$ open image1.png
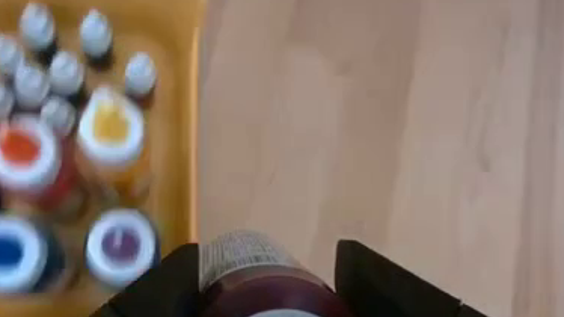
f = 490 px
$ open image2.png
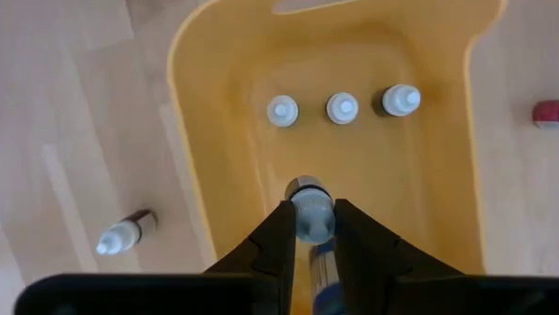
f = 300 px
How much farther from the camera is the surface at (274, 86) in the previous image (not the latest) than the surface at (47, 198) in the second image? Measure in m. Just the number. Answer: 0.116
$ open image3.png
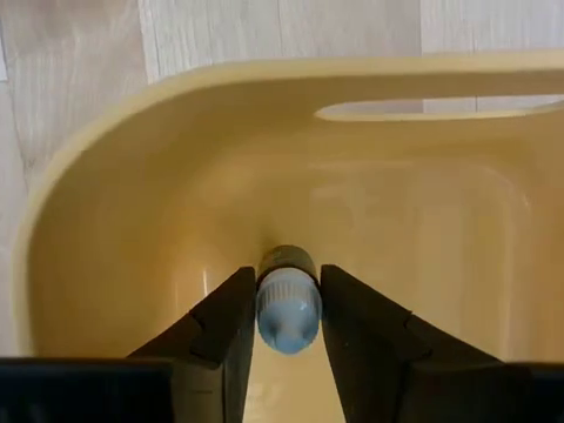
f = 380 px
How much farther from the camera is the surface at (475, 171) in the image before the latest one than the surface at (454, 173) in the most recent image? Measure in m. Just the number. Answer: 0.023
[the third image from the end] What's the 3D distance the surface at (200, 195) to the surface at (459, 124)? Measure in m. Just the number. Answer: 0.198
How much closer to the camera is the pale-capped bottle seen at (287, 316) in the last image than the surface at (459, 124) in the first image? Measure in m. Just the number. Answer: 0.284
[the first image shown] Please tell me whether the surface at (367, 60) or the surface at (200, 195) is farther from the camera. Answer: surface at (367, 60)
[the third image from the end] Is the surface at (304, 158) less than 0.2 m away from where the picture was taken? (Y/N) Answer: N.
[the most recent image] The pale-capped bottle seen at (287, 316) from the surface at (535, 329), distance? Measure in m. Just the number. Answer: 0.101
